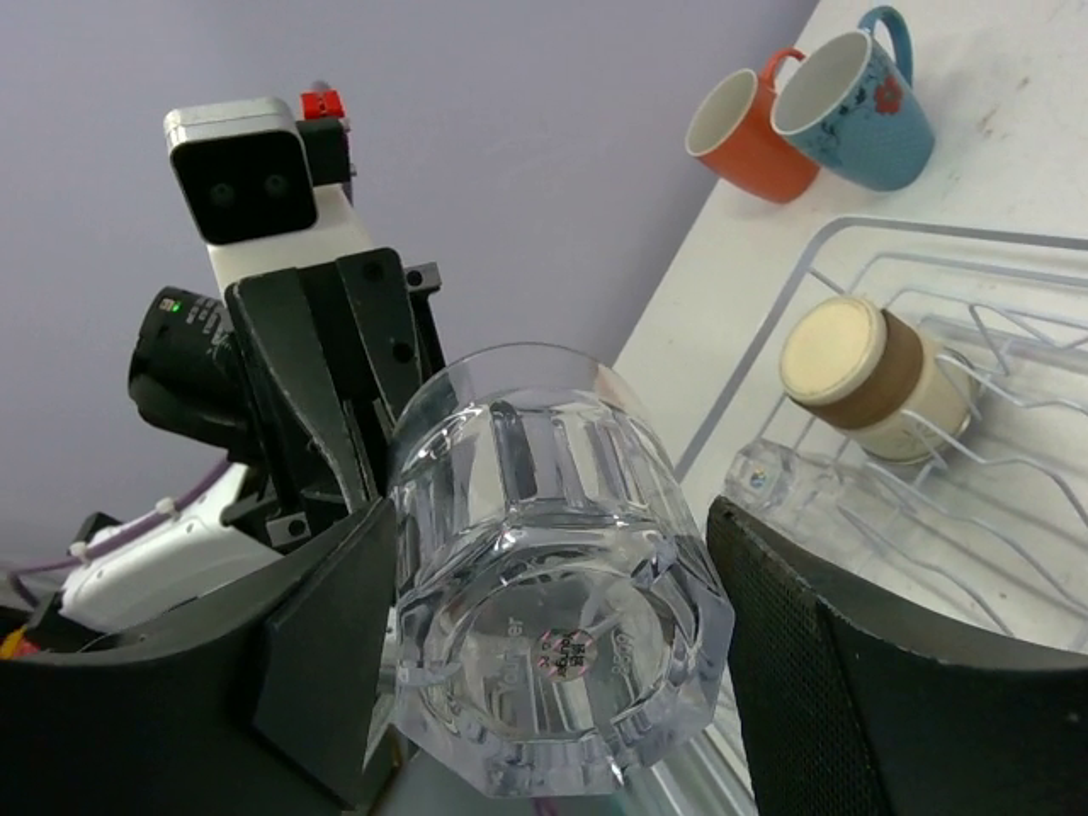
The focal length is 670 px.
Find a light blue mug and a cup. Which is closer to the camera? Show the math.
Light blue mug: pixel (847, 109), depth ~ 44.7 cm
Cup: pixel (859, 369), depth ~ 33.6 cm
Compare the depths: 33.6 < 44.7
Answer: cup
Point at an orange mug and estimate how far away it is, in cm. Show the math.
Pixel: (731, 136)
Edges: (740, 70), (757, 195)
Size in the image = sqrt((757 - 740)**2 + (195 - 70)**2) = 126 px
Physical size ~ 10.6 cm
Distance from the camera = focal length * physical size / size in the image = 670 * 10.6 / 126 = 56.4 cm
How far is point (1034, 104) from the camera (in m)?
0.436
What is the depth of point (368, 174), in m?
0.646
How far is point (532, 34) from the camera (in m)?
0.647
